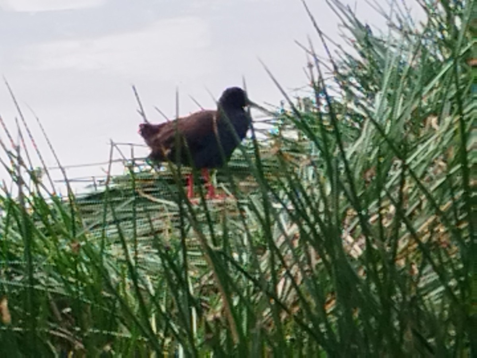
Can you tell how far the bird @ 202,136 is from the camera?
2.70 m, roughly.

